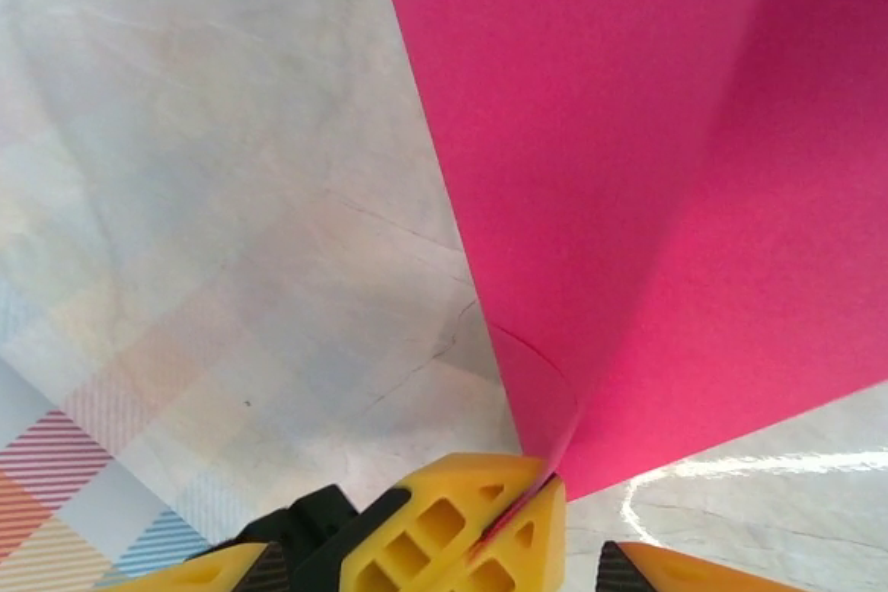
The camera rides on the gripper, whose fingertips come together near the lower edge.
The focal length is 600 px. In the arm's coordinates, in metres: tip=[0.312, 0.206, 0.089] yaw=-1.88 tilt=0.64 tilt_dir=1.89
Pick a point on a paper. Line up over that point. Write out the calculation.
Paper: at (667, 209)
Going straight down, the gripper lands at: (614, 282)
Gap right in the image ~ 0.006 m
Gap up in the image ~ 0.023 m
Image right, in the arm's axes = (cos(yaw), sin(yaw)) = (cos(-1.88), sin(-1.88)) = (-0.304, -0.953)
Image up, in the arm's axes = (-sin(yaw), cos(yaw)) = (0.953, -0.304)
Move = gap right * image right + gap up * image up = 0.006 * (-0.304, -0.953) + 0.023 * (0.953, -0.304) = (0.020, -0.013) m
Target = tip + move = (0.312, 0.206) + (0.020, -0.013) = (0.332, 0.193) m
Length of the move = sqrt(0.020**2 + (-0.013)**2) = 0.024 m
Lined up already (within 0.02 m)? 0.024 >= 0.02, so no
